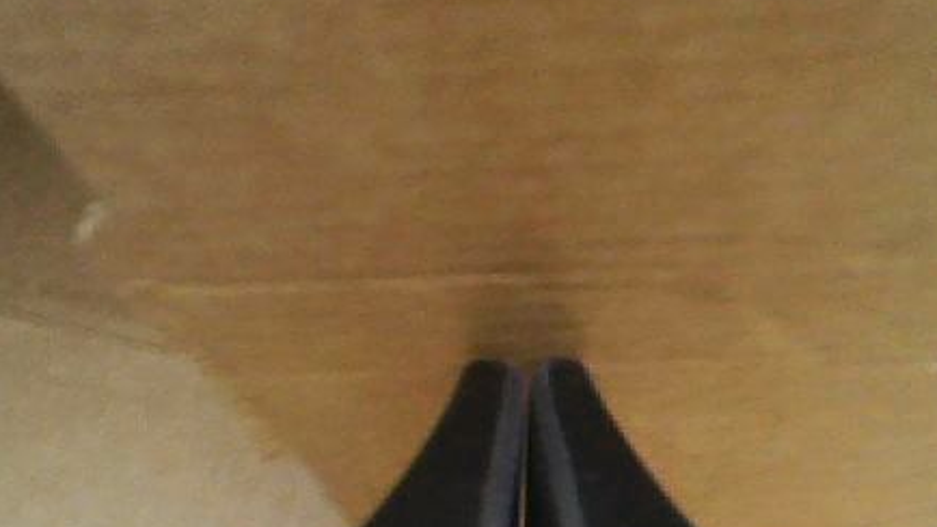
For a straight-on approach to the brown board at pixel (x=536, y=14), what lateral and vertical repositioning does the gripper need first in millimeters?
1 mm to the right and 54 mm up to line up with the brown board at pixel (x=536, y=14).
